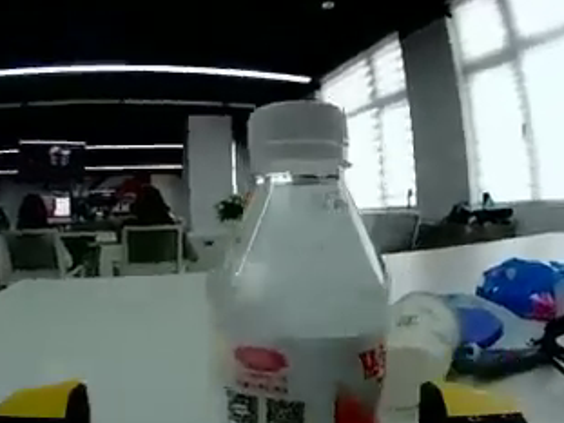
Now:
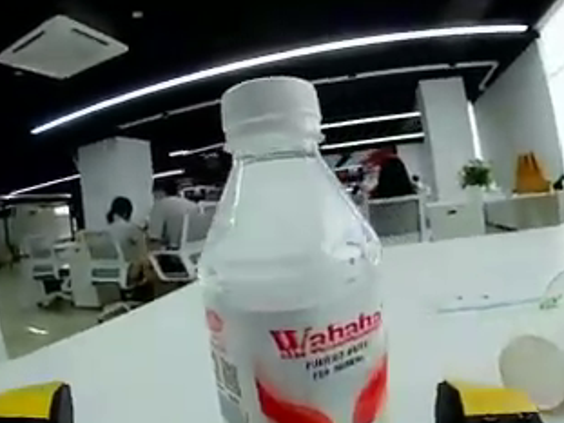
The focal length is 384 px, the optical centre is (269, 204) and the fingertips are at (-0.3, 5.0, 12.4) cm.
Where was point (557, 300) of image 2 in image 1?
[414, 318]
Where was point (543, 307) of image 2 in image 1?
[400, 324]
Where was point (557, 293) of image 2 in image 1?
[411, 312]
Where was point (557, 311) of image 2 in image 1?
[418, 327]
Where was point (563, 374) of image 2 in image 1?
[435, 375]
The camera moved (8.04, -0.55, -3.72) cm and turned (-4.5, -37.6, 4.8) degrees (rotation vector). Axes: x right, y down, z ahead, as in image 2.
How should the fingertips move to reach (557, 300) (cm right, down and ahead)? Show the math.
In image 1: (414, 318)
Lens distortion: too large to triangulate
Estimated depth ≈ 18.8 cm
Right of the camera ≈ 18.4 cm
Down from the camera ≈ 6.1 cm
From the fingertips = (right, down, depth) − fingertips = (18.4, 6.1, 18.8) − (-0.3, 5.0, 12.4) = (18.7, 1.1, 6.4) cm
Between the fingers? no
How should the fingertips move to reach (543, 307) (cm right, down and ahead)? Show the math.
In image 1: (400, 324)
Lens distortion: too large to triangulate
Estimated depth ≈ 19.2 cm
Right of the camera ≈ 17.5 cm
Down from the camera ≈ 6.5 cm
From the fingertips = (right, down, depth) − fingertips = (17.5, 6.5, 19.2) − (-0.3, 5.0, 12.4) = (17.8, 1.5, 6.8) cm
Between the fingers? no
